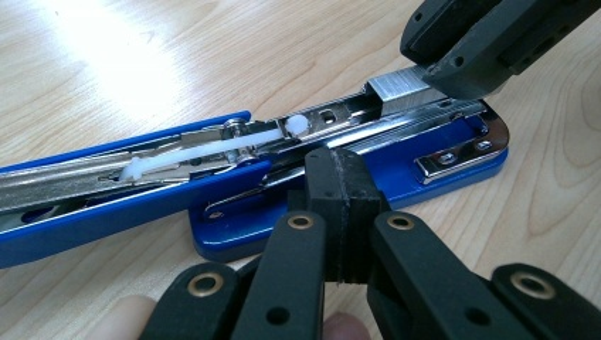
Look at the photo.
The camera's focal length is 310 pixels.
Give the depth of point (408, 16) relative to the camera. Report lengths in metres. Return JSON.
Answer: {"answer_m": 0.203}
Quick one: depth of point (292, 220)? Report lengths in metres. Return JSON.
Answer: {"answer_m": 0.068}
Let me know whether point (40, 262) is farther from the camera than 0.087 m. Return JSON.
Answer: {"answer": true}
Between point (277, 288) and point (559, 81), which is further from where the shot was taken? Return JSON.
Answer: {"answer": "point (559, 81)"}
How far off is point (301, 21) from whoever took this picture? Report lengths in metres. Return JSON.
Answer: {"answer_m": 0.198}
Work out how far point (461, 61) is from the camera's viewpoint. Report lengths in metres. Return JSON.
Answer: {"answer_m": 0.092}
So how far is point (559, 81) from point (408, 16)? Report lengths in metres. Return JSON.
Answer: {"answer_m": 0.095}
